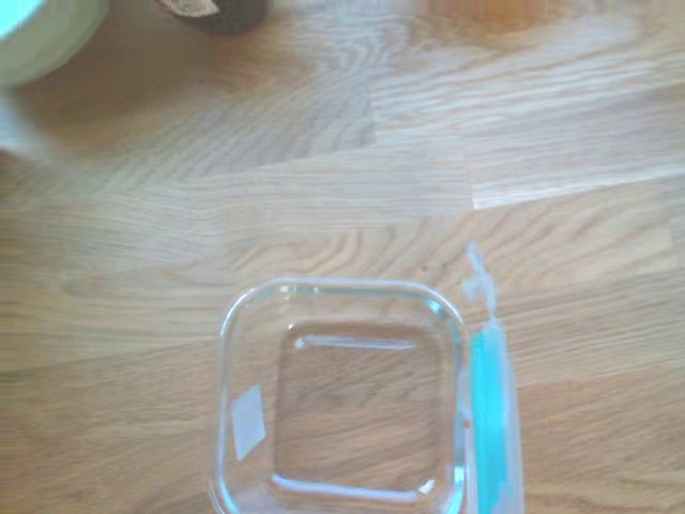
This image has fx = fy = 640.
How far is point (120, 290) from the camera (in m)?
0.400
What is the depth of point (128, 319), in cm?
39.6
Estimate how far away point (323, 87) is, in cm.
40.1
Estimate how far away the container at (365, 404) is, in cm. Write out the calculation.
Physical span ≈ 16.9 cm
Opposite edges: (218, 396), (515, 396)
Apparent span = 515 − 218 = 297 px
Depth = focal length × physical span / apparent span = 640 × 16.9 / 297 = 36.4 cm
